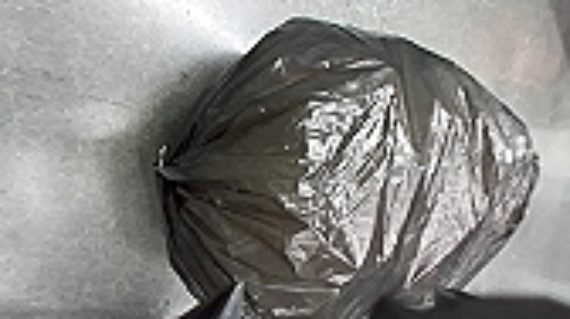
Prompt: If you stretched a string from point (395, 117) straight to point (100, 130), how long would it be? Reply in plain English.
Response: From point (395, 117) to point (100, 130) it is 10.4 inches.

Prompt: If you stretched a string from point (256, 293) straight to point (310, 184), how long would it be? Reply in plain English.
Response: From point (256, 293) to point (310, 184) it is 3.0 inches.

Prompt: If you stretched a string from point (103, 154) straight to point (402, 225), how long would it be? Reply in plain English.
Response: From point (103, 154) to point (402, 225) it is 10.8 inches.

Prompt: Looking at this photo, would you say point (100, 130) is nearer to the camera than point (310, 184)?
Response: Nope

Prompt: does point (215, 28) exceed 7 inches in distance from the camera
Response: Yep

